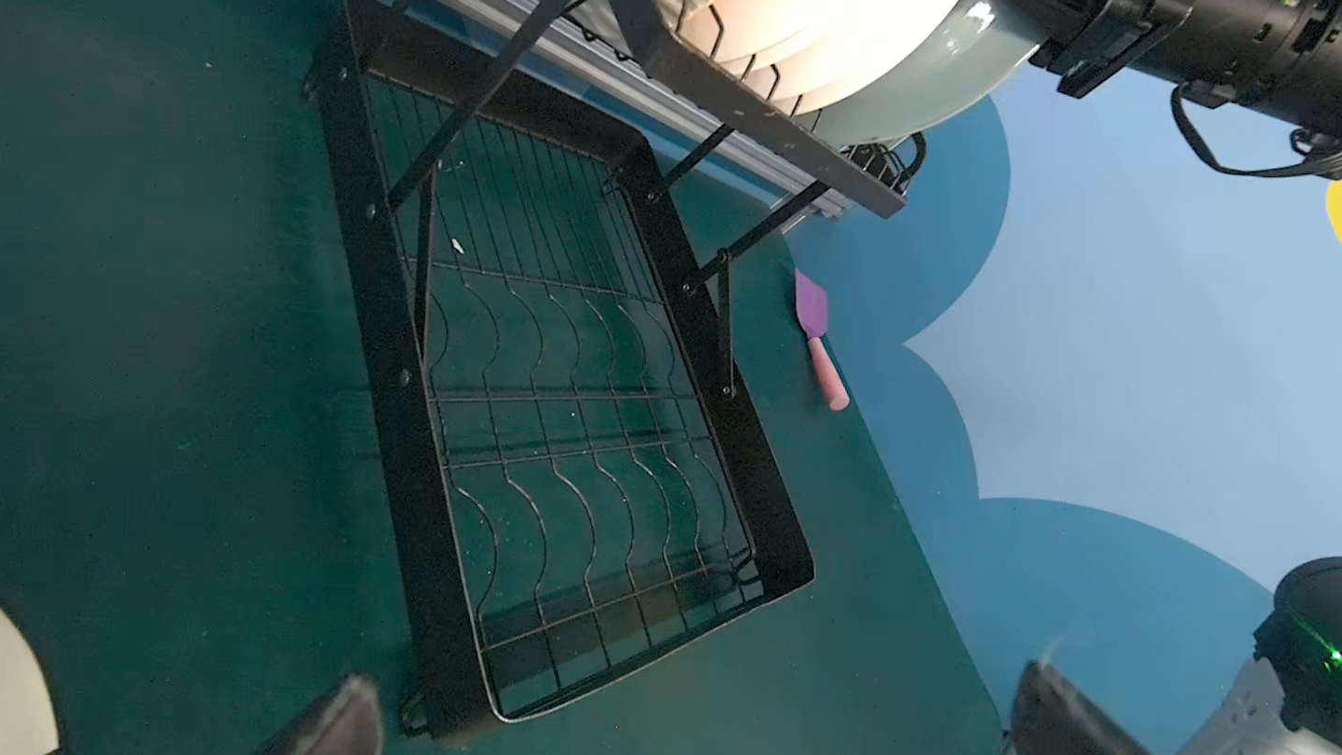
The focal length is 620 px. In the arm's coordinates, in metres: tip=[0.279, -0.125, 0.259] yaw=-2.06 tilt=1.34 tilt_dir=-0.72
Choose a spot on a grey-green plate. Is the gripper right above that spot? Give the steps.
Grey-green plate: at (938, 74)
Going straight down, the gripper lands: below the picture
Offset right in the picture ~ 0.111 m
Offset up in the picture ~ 0.269 m
Picture right, in the arm's axes = (cos(yaw), sin(yaw)) = (cos(-2.06), sin(-2.06)) = (-0.470, -0.883)
Picture up, in the arm's axes = (-sin(yaw), cos(yaw)) = (0.883, -0.470)
Move = offset right * picture right + offset up * picture up = 0.111 * (-0.470, -0.883) + 0.269 * (0.883, -0.470) = (0.185, -0.224) m
Target = tip + move = (0.279, -0.125) + (0.185, -0.224) = (0.464, -0.349) m
Distance to move = sqrt(0.185**2 + (-0.224)**2) = 0.291 m
Lined up (within 0.02 m)? 0.291 >= 0.02, so no
